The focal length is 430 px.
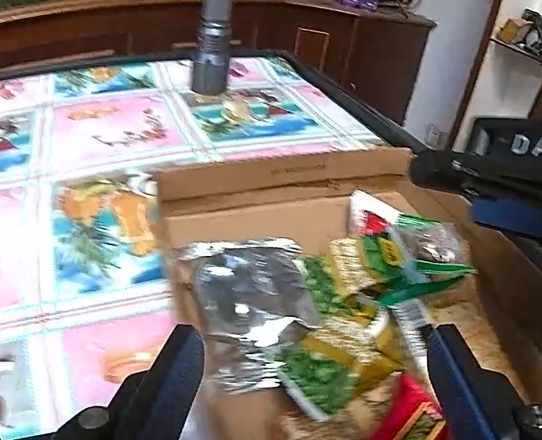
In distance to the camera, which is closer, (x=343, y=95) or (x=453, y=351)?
(x=453, y=351)

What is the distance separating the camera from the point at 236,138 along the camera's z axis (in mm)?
393

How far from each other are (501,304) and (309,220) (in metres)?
0.148

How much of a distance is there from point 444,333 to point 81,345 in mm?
178

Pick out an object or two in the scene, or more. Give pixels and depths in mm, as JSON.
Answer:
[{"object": "grey flashlight", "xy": [214, 30], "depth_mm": 434}, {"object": "open cardboard box", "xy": [263, 183], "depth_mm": 299}, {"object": "silver foil packet", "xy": [248, 286], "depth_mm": 213}, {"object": "green pea packet", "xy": [338, 363], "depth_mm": 160}]

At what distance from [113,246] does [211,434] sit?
5.43 inches

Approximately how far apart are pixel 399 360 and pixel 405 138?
1.069ft

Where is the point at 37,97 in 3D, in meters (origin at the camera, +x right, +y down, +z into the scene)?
(-0.270, -0.137, 0.420)

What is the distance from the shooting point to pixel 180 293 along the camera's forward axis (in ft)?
0.702

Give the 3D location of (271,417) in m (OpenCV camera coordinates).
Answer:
(-0.002, 0.090, 0.180)

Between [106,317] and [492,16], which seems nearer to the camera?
[106,317]

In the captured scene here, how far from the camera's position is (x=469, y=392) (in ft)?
0.263

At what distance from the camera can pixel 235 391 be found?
0.188 metres

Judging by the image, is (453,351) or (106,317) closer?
(453,351)

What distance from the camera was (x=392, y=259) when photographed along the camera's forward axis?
0.782ft

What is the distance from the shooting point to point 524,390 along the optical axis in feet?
0.646

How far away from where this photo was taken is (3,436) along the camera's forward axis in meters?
0.150

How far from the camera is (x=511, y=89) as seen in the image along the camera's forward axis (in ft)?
3.954
